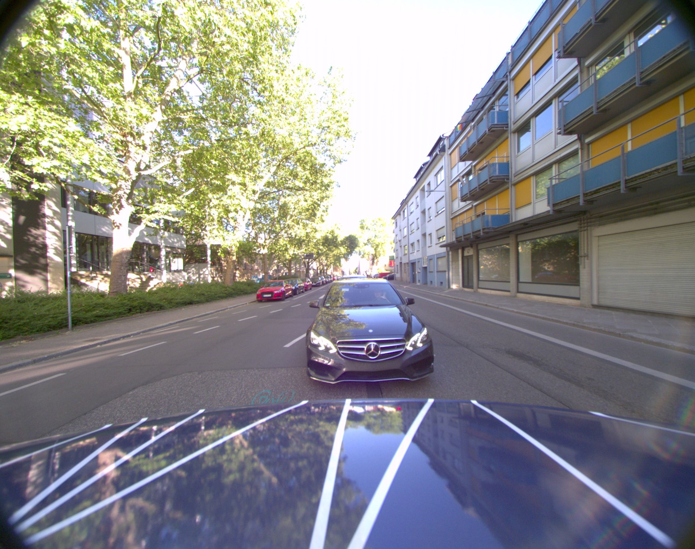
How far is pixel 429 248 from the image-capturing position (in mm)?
27087

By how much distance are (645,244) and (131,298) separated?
1820 cm

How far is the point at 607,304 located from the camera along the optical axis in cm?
836

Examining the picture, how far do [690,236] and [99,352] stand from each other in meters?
15.5

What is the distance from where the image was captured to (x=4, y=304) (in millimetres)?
7160

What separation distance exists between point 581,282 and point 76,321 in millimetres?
17380

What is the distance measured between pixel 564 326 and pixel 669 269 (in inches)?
119

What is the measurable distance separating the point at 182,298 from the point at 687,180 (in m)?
18.2

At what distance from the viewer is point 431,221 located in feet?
86.0

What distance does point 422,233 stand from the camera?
98.3ft

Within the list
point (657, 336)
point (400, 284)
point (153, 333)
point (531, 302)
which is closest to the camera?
point (657, 336)

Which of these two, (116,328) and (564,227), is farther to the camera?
(564,227)

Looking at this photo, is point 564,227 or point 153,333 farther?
point 564,227

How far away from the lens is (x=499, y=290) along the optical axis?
47.2 ft

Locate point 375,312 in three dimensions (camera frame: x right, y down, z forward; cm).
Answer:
(48, 63, 441)

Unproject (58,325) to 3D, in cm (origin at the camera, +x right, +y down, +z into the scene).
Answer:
(-864, 144, 725)

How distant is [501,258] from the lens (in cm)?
1678

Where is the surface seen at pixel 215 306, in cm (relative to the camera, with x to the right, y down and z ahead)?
(-789, 171, 1446)

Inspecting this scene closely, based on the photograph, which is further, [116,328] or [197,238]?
[197,238]

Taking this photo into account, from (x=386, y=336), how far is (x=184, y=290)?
15.4 m

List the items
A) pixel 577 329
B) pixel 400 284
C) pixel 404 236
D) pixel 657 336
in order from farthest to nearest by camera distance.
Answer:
pixel 404 236 > pixel 400 284 > pixel 577 329 > pixel 657 336

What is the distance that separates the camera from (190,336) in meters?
7.57

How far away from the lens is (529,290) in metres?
12.0
